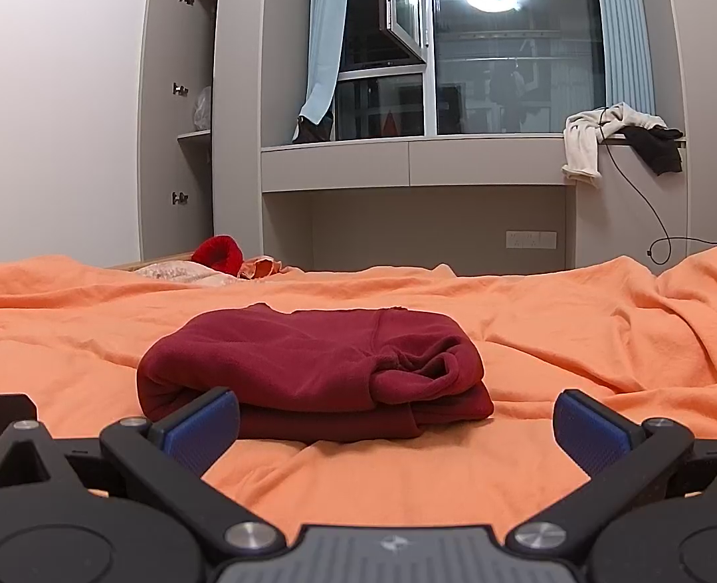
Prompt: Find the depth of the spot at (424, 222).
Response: 2537 millimetres.

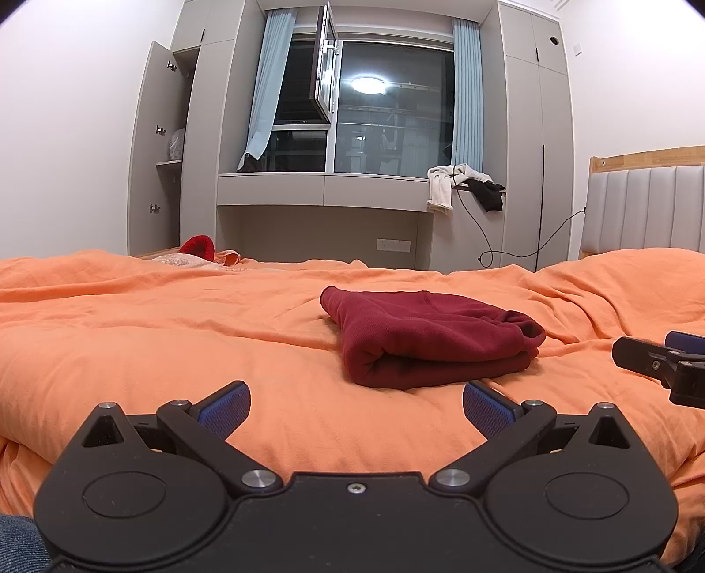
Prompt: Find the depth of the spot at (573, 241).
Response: 1895 millimetres.

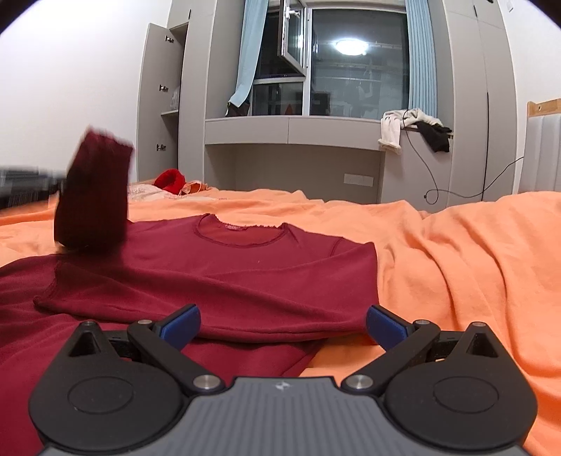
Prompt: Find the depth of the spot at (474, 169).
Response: 1372 millimetres.

